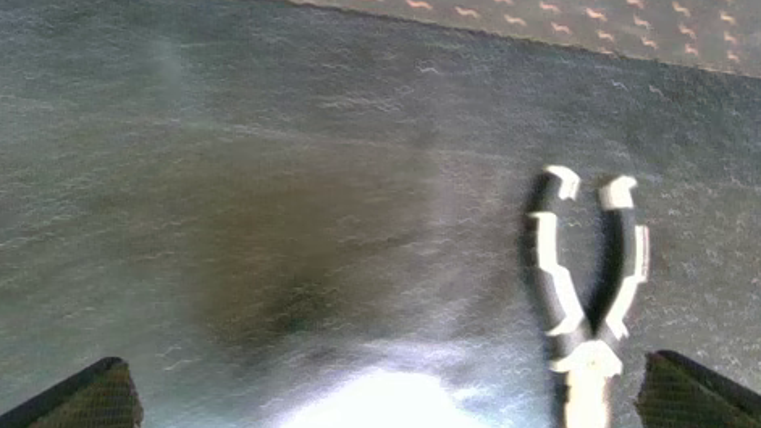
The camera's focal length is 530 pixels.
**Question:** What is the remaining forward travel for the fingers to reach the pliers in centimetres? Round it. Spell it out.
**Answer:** twelve centimetres

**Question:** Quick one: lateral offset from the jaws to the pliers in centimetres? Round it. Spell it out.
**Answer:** nine centimetres right

